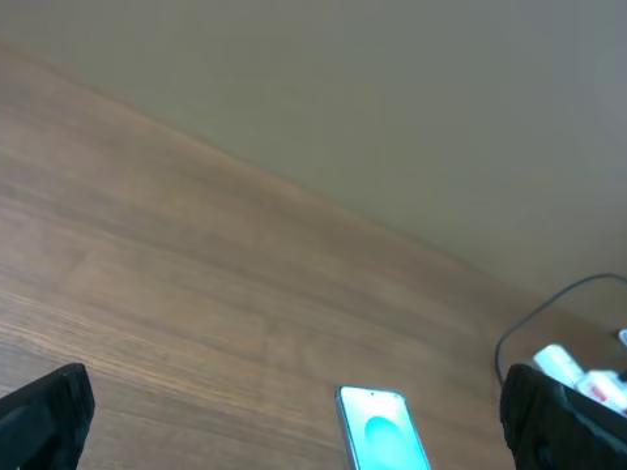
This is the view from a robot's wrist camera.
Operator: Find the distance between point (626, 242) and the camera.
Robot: about 27.7in
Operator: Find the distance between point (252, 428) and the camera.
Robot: about 11.5in
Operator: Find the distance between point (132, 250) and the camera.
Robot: about 14.4in
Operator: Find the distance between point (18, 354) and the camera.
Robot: about 9.9in
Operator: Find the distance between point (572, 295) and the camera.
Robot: about 30.3in
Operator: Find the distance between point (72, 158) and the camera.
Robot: about 16.5in
